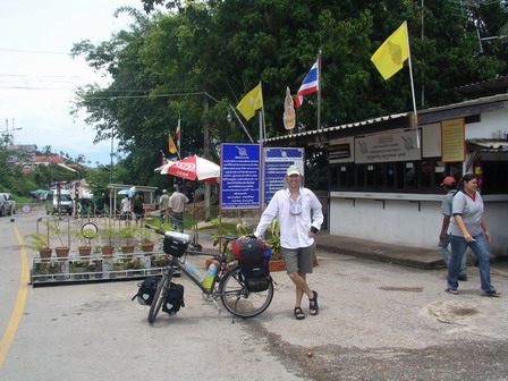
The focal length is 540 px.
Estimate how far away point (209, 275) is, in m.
6.284
